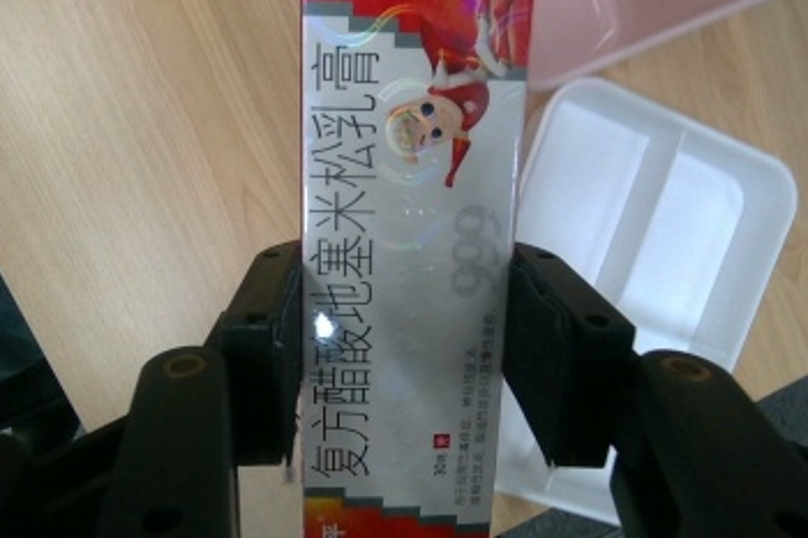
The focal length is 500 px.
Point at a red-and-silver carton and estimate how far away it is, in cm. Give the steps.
Pixel: (407, 250)
Edges: (304, 257), (509, 264)
Size in the image = sqrt((509 - 304)^2 + (264 - 257)^2) = 205 px
Actual size: about 3.8 cm
Distance = focal length * actual size / size in the image = 500 * 3.8 / 205 = 9.3 cm
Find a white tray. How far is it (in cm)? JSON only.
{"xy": [661, 236], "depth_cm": 29.6}
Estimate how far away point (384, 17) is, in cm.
8.5
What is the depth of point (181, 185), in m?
0.258
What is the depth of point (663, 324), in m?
0.302
